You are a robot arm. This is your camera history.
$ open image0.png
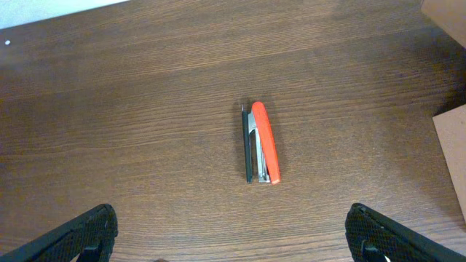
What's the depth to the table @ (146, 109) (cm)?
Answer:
Roughly 35.2 cm
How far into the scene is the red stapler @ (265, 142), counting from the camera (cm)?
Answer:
Roughly 29.0 cm
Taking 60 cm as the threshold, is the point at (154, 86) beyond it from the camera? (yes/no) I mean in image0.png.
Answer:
No
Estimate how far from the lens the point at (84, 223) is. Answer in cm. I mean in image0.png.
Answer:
Roughly 7.6 cm
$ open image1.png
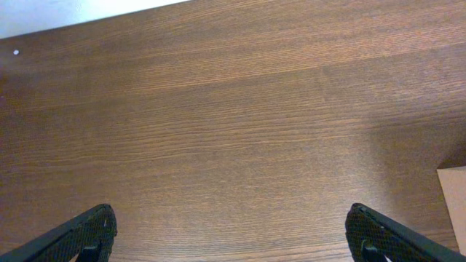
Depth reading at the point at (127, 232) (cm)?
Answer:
Roughly 34.9 cm
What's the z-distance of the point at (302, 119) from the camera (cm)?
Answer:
Roughly 33.6 cm
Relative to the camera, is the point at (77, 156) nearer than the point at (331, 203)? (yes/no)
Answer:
No
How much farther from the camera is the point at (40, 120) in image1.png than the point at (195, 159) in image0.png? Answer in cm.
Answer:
7.7 cm
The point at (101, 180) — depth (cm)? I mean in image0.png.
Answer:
Roughly 34.0 cm
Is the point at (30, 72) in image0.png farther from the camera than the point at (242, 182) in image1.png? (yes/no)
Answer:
Yes
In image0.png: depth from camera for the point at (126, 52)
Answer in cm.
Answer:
Roughly 37.9 cm
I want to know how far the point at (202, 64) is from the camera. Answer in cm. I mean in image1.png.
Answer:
Roughly 37.1 cm
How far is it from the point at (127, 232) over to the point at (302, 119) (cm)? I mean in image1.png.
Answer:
Roughly 30.7 cm
